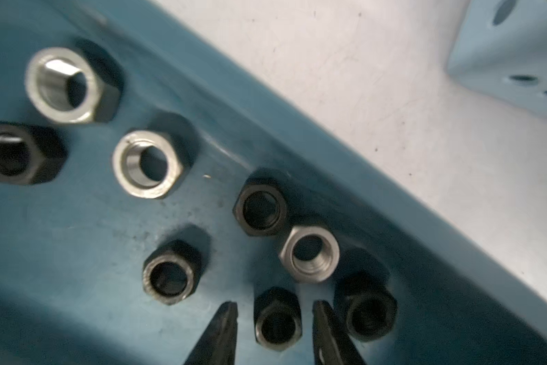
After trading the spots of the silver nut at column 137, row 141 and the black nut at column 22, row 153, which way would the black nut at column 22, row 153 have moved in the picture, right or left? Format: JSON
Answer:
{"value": "right"}
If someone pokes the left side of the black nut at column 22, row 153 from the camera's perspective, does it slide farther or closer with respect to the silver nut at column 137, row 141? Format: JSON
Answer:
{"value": "closer"}
